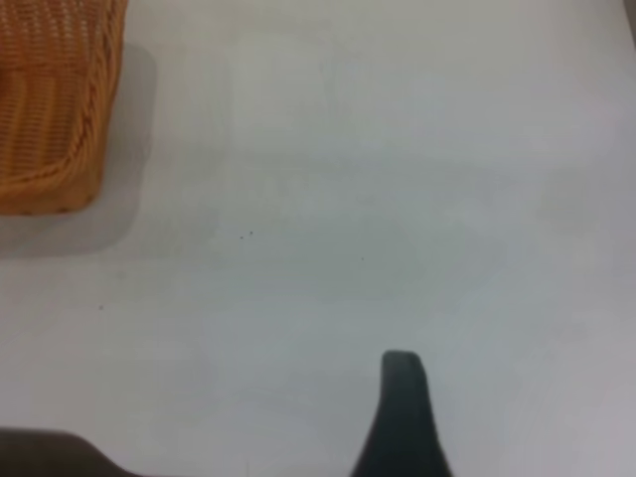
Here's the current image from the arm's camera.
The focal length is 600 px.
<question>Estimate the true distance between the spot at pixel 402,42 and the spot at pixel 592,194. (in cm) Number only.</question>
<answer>21.3</answer>
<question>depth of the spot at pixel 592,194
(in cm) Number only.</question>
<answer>49.4</answer>
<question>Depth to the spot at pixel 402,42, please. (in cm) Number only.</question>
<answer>55.5</answer>
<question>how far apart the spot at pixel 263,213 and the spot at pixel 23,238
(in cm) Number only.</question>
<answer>18.1</answer>
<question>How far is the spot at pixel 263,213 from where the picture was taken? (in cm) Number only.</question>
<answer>47.5</answer>
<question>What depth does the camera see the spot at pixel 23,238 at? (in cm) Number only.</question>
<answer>45.8</answer>
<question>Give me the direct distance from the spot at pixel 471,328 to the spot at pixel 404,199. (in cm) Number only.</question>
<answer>11.4</answer>
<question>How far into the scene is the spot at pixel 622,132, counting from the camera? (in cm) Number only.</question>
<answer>52.1</answer>
